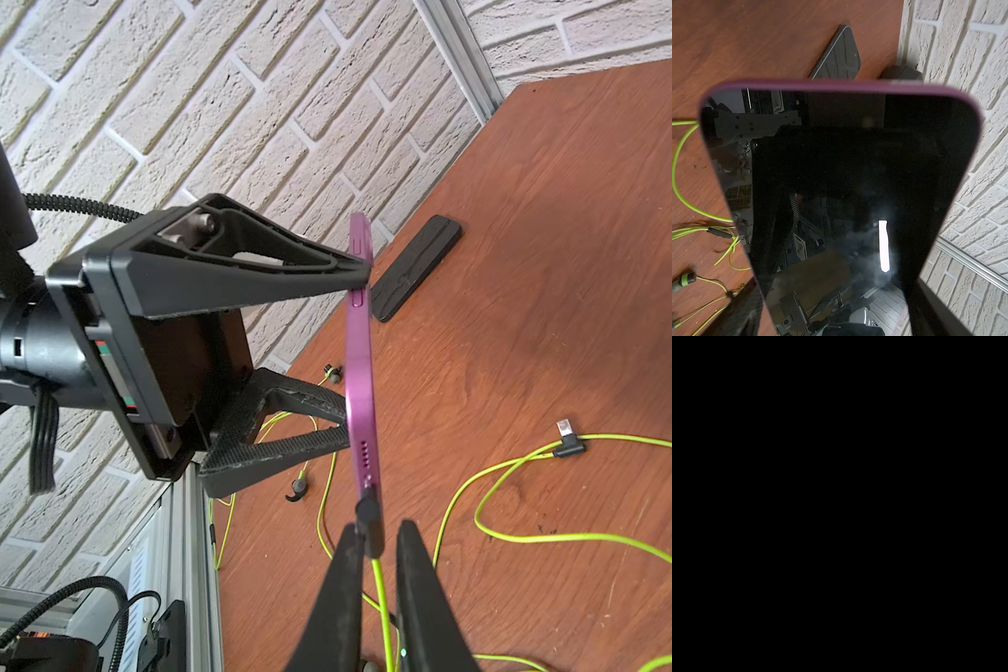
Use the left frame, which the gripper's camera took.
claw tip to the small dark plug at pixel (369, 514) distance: 10 millimetres
